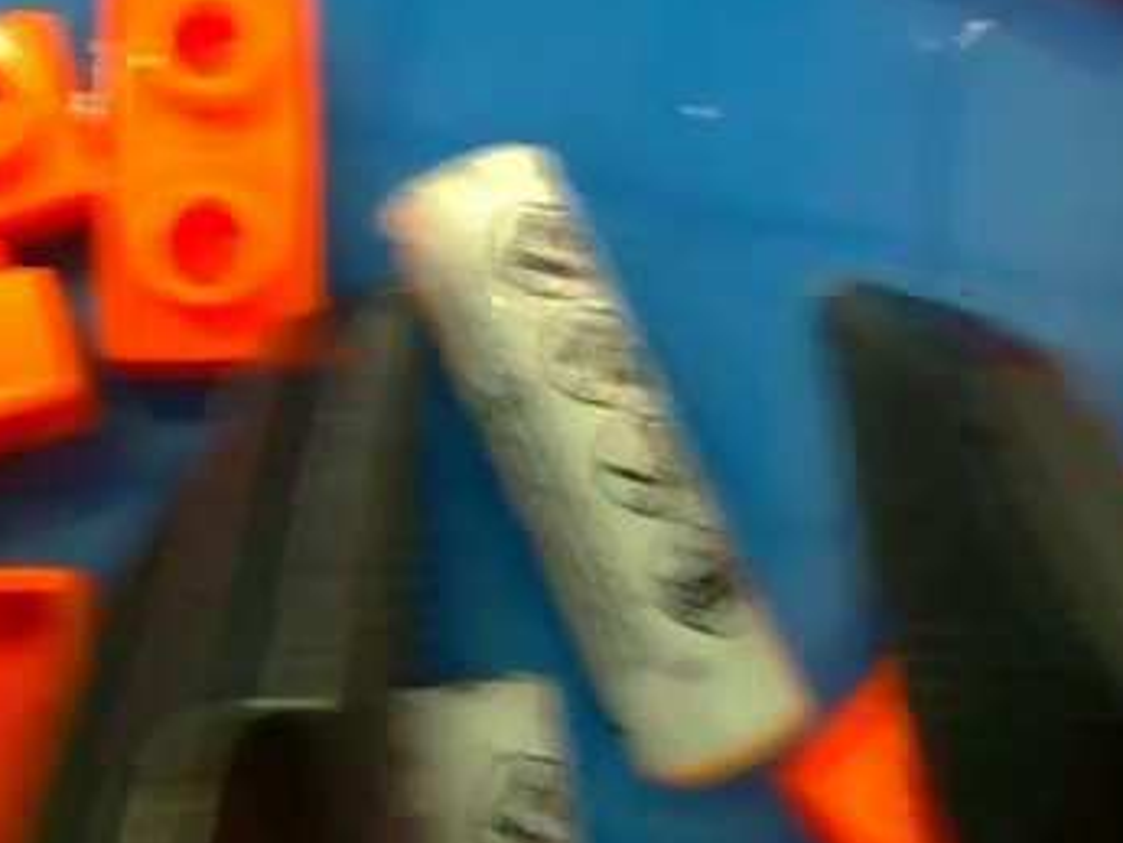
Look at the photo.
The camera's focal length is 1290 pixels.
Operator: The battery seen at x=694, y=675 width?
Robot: 0.015 meters.
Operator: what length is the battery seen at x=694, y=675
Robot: 0.054 meters.
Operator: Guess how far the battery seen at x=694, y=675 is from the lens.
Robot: 0.100 meters.
